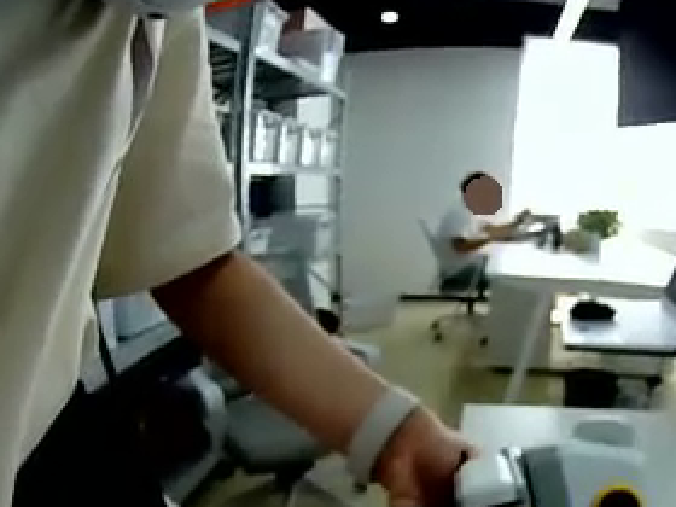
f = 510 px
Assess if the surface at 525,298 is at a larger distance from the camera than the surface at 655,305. yes
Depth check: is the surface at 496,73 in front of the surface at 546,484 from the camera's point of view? no
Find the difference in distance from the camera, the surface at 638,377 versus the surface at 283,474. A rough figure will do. 0.5 m
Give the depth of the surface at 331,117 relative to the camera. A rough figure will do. 3.6 m
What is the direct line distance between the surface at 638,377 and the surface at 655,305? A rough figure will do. 1.5 m
